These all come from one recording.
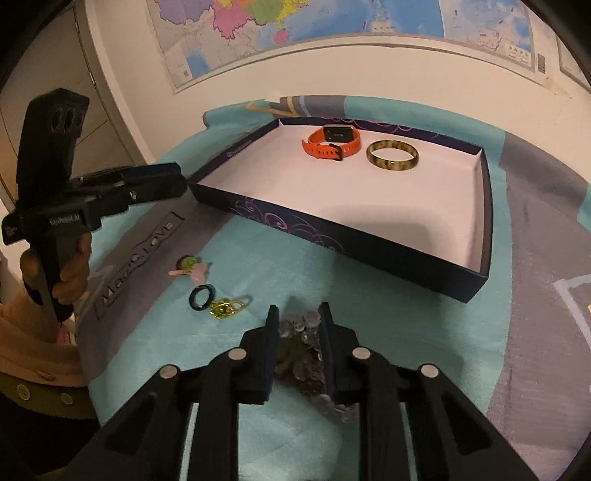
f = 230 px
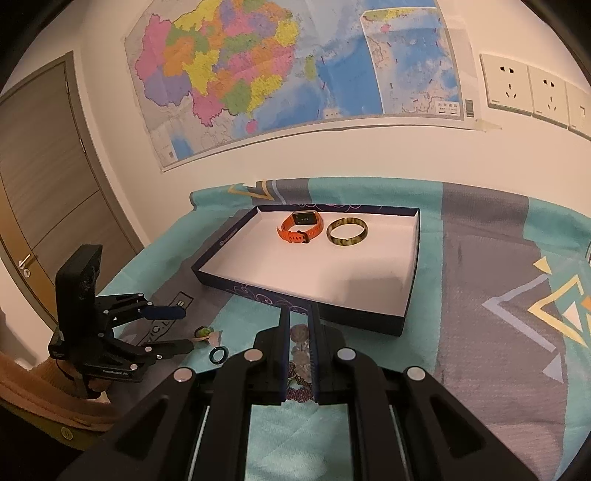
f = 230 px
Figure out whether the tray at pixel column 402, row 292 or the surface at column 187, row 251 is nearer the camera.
tray at pixel column 402, row 292
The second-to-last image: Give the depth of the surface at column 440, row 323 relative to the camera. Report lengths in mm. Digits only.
113
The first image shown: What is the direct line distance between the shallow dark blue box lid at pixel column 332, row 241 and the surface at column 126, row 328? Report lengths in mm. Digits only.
201
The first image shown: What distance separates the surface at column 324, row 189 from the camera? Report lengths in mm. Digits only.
211
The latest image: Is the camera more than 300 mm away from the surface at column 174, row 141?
yes
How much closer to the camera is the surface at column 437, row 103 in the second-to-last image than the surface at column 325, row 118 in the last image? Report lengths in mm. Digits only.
126
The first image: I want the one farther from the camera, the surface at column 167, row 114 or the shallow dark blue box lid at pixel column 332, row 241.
surface at column 167, row 114
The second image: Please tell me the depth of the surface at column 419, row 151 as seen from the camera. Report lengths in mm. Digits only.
302
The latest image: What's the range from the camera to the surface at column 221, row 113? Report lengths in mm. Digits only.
436
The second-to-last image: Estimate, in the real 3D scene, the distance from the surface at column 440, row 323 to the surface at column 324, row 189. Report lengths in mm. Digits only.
156
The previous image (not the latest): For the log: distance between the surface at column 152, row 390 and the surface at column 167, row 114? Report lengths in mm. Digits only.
1004
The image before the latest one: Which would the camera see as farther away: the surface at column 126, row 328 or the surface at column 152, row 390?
surface at column 126, row 328
